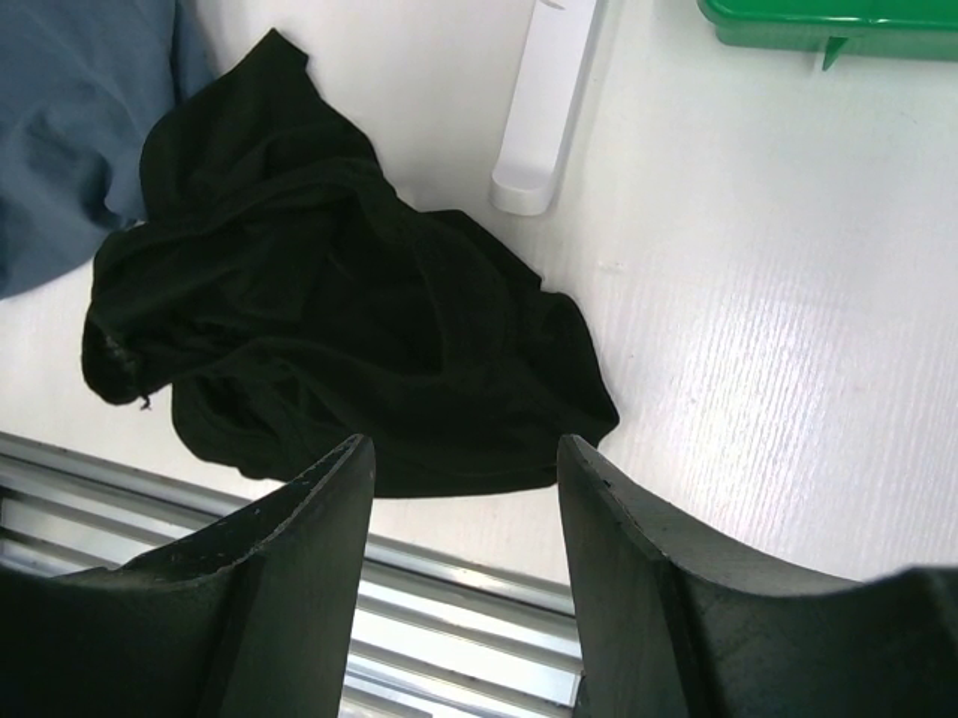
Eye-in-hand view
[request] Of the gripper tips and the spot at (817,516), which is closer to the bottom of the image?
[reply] the spot at (817,516)
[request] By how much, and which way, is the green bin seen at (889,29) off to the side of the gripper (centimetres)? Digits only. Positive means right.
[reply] 15.6
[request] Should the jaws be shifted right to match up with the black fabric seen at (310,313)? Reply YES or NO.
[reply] NO
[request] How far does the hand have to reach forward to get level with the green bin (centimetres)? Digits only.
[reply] 15.1
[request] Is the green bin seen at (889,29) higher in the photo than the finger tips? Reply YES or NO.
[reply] YES
